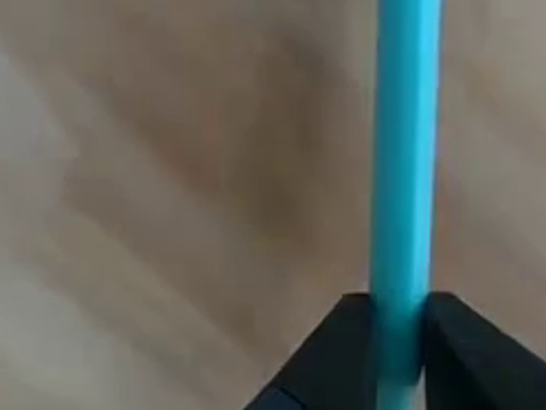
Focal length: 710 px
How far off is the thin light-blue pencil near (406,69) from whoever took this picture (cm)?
I'd estimate 9.2 cm.
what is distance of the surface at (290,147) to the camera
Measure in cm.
12.3 cm, roughly.
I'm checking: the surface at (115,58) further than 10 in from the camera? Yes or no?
No
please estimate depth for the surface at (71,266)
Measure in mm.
The depth is 128 mm.
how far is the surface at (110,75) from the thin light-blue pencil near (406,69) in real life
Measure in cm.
The distance is about 5.2 cm.
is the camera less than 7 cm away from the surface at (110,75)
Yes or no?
No
